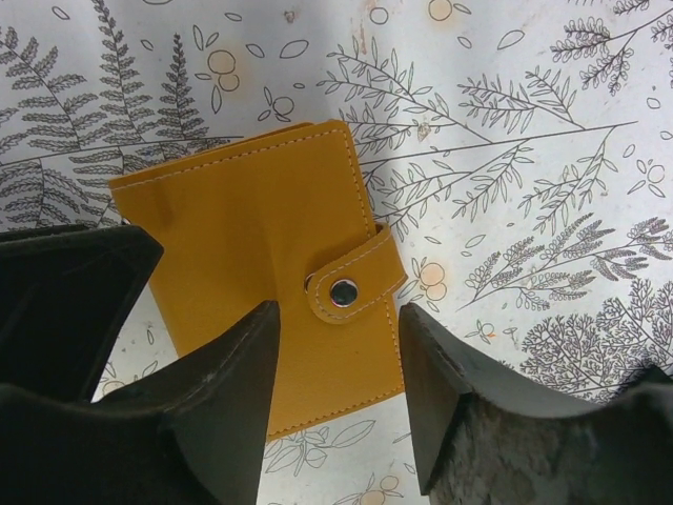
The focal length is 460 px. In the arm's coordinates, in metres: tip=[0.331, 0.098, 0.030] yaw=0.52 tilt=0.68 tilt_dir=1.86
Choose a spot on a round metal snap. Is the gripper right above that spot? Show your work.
Round metal snap: at (344, 289)
Going straight down, the gripper lands at: (334, 306)
Offset right in the image ≈ 0.004 m
Offset up in the image ≈ 0.006 m
Image right, in the arm's axes = (cos(yaw), sin(yaw)) = (cos(0.52), sin(0.52)) = (0.868, 0.497)
Image up, in the arm's axes = (-sin(yaw), cos(yaw)) = (-0.497, 0.868)
Move = offset right × image right + offset up × image up = 0.004 × (0.868, 0.497) + 0.006 × (-0.497, 0.868) = (0.000, 0.007) m
New position = tip + move = (0.331, 0.098) + (0.000, 0.007) = (0.331, 0.105) m
Distance to move = √(0.000² + 0.007²) = 0.007 m
Lined up (within 0.02 m)? 0.007 < 0.02, so yes
